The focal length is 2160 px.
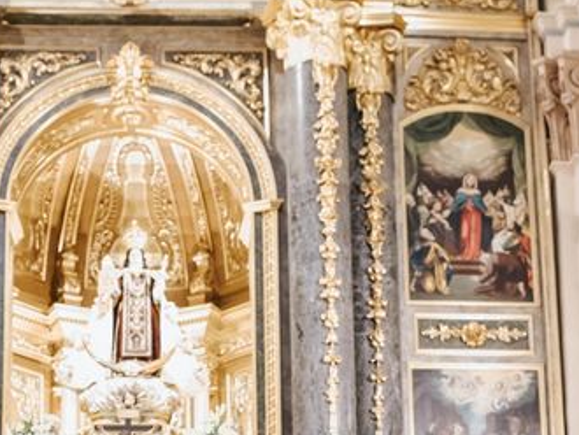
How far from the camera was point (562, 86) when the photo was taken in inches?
722

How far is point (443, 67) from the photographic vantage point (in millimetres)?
18980

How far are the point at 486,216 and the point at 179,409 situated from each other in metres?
3.24

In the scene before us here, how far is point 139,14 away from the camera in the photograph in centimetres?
1848

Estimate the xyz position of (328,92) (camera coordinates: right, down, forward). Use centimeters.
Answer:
(33, -104, 1798)

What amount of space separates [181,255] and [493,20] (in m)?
3.98

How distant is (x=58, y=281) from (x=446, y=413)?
4.43 meters

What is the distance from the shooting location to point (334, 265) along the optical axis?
17641mm

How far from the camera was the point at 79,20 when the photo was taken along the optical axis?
1855 cm

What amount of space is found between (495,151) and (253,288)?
246 centimetres

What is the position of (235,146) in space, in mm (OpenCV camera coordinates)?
(-457, -607, 18469)

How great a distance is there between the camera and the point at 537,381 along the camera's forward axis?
18305mm

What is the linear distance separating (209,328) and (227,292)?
0.44 m

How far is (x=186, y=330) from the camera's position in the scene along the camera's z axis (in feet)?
66.9

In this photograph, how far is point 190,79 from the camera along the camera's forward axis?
1862 cm

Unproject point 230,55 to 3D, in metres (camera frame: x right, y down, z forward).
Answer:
(-0.51, -1.41, 18.73)

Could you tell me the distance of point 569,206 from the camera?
18.4 metres

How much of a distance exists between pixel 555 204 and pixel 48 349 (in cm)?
509

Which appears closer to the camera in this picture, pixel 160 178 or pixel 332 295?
pixel 332 295
